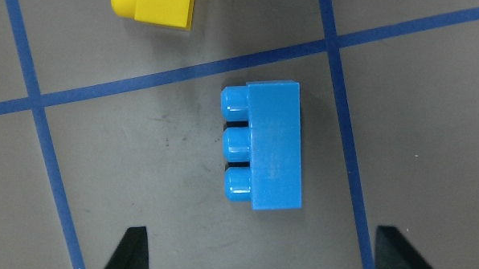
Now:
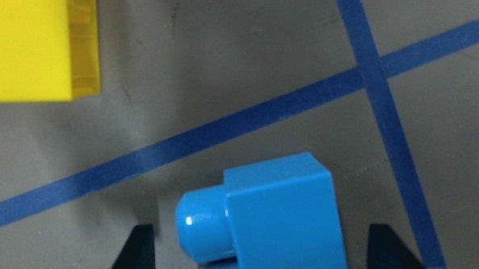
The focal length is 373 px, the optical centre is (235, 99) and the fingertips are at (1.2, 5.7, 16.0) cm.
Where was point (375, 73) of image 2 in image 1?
[333, 44]
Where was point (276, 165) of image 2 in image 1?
[274, 80]
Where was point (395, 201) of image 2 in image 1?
[333, 114]
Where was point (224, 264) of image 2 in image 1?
[240, 126]
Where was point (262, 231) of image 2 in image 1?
[263, 107]
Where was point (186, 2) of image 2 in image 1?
out of view
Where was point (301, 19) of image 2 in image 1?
[299, 9]
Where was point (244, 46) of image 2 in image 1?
[267, 18]
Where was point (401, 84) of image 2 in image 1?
[346, 52]
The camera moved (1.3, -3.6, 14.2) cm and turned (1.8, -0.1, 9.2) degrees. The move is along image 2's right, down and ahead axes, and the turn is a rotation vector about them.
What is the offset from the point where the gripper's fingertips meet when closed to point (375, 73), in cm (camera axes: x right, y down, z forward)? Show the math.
In image 1: (333, 44)
Lens distortion: small
Corrected for the turn = (333, 44) rotated by (-1.8, 0.1, -9.2) degrees = (324, 41)
Disparity in x = 324 − 375 = -51 px
Pixels from centre = 324 − 235 = 89 px
Depth = (focal length × move right − pixels from centre × move ahead) ÷ disparity = (373 × 1.3 − 89 × 14.2) ÷ (-51) = (484.9 − 1263.8) ÷ (-51) = -778.9 ÷ (-51) = 15.3 cm
Right of the camera = (x − centre x) × depth ÷ focal length = (375 − 235) × 15.3 ÷ 373 = 5.7 cm
Down from the camera = (y − centre y) × depth ÷ focal length = (73 − 99) × 15.3 ÷ 373 = -1.1 cm
From the fingertips = (right, down, depth) − fingertips = (5.7, -1.1, 15.3) − (1.2, 5.7, 16.0) = (4.5, -6.8, -0.7) cm
Would closing now pinch that exact spot? no
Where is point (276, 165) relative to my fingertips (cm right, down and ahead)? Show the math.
In image 1: (274, 80)
Lens distortion: small
Corrected for the turn = (274, 80) rotated by (-1.8, 0.1, -9.2) degrees = (272, 86)
Disparity in y = 86 − 165 = -79 px
Pixels from centre = 86 − 99 = -13 px
Depth = (focal length × move down − pixels from centre × move ahead) ÷ disparity = (373 × (-3.6) − (-13) × 14.2) ÷ (-79) = (-1342.8 − (-184.6)) ÷ (-79) = -1158.2 ÷ (-79) = 14.7 cm
Right of the camera = (x − centre x) × depth ÷ focal length = (276 − 235) × 14.7 ÷ 373 = 1.6 cm
Down from the camera = (y − centre y) × depth ÷ focal length = (165 − 99) × 14.7 ÷ 373 = 2.6 cm
From the fingertips = (right, down, depth) − fingertips = (1.6, 2.6, 14.7) − (1.2, 5.7, 16.0) = (0.4, -3.1, -1.3) cm
Would closing now pinch that exact spot? no
